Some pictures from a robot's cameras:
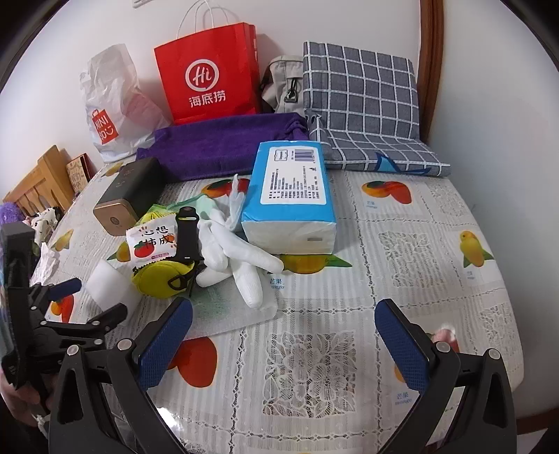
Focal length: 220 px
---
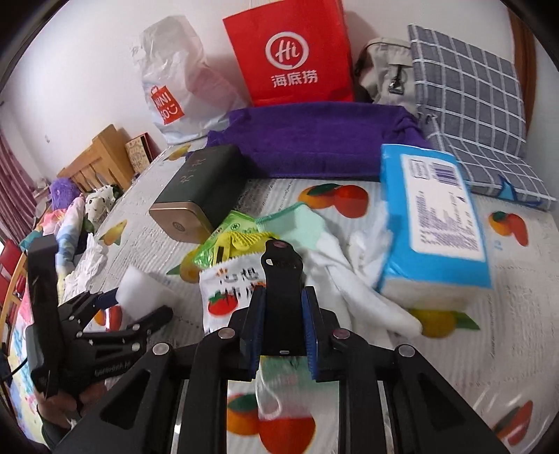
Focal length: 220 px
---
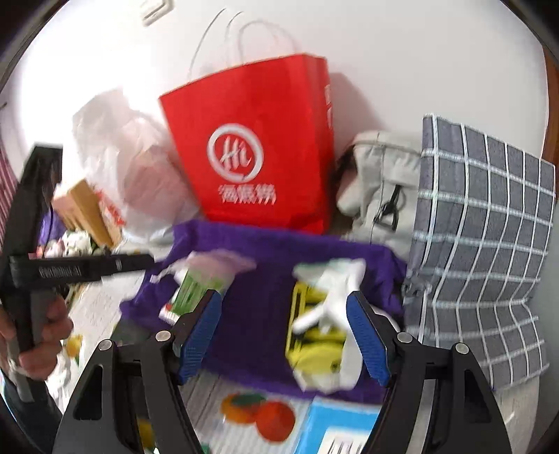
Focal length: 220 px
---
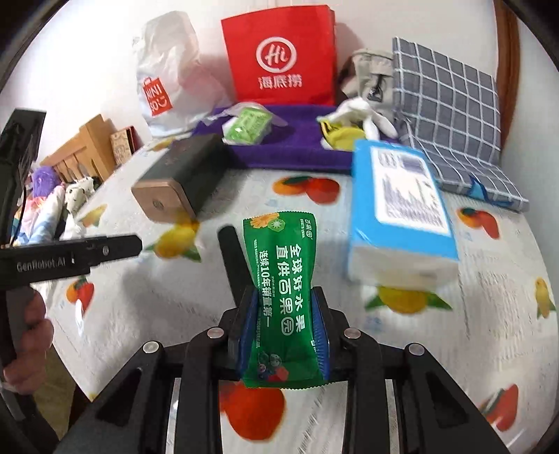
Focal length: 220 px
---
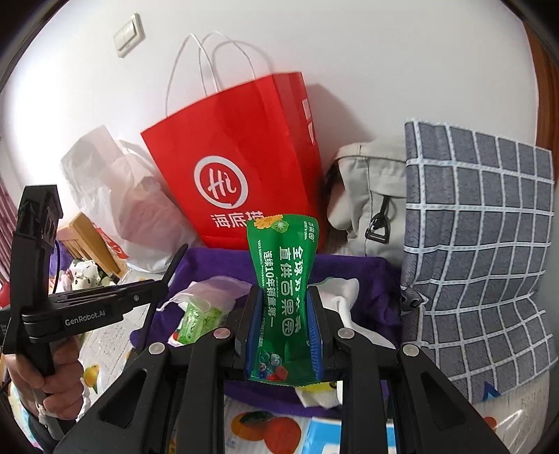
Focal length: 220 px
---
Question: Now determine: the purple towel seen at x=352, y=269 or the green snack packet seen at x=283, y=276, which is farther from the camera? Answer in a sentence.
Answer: I'd go with the purple towel.

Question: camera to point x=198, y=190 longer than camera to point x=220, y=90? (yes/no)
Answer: yes

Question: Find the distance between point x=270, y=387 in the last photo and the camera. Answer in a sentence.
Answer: That's 0.202 m.

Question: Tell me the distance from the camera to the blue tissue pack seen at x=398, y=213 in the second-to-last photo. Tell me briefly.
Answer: Approximately 0.145 m.

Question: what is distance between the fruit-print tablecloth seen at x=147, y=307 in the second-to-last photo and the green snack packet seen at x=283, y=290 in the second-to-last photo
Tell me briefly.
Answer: About 0.149 m.

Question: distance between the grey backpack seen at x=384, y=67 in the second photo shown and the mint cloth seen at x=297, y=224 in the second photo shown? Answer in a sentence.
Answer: My estimate is 0.368 m.

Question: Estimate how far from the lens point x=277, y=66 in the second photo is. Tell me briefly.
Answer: Somewhere near 0.329 m.

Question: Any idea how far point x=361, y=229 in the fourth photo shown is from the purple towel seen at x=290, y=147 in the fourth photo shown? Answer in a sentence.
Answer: That's roughly 0.170 m.

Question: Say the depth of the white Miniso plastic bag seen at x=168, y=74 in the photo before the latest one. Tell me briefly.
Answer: Roughly 0.305 m.

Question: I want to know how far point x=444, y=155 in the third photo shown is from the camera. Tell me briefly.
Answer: 0.157 m.

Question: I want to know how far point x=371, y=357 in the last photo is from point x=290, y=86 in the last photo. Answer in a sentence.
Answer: That's roughly 0.265 m.

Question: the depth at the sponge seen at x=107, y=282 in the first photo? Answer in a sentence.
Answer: I'd estimate 0.178 m.

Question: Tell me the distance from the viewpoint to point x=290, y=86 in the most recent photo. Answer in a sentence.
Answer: It's roughly 0.208 m from the lens.

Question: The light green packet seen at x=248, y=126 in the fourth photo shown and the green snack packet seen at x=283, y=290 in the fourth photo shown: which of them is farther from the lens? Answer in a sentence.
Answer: The light green packet is the more distant one.

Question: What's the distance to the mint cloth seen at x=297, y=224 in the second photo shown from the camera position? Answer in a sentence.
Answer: The mint cloth seen at x=297, y=224 in the second photo shown sits about 0.210 m away.

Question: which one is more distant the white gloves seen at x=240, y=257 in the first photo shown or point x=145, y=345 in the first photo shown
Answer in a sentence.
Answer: The white gloves seen at x=240, y=257 in the first photo shown is the farther one.

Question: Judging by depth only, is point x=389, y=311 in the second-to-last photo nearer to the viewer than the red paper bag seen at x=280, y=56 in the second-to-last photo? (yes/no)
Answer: yes

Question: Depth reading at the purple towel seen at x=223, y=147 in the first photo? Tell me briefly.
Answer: About 0.398 m from the camera.

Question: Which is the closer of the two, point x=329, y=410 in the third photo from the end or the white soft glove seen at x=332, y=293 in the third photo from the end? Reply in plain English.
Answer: Point x=329, y=410 in the third photo from the end, it seems.

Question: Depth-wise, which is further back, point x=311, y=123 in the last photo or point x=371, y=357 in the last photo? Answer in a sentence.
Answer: Point x=311, y=123 in the last photo is the more distant one.

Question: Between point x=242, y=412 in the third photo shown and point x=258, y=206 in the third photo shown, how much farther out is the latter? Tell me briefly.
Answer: Estimated 0.146 m.

